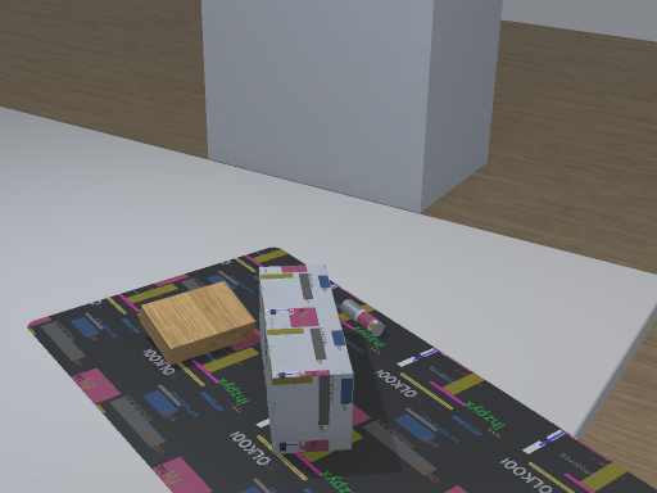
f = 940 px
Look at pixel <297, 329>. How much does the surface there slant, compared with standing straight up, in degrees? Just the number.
90
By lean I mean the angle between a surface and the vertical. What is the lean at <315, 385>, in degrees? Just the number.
0
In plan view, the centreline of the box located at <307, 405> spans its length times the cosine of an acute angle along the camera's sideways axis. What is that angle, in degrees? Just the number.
83
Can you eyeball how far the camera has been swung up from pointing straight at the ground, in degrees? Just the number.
64
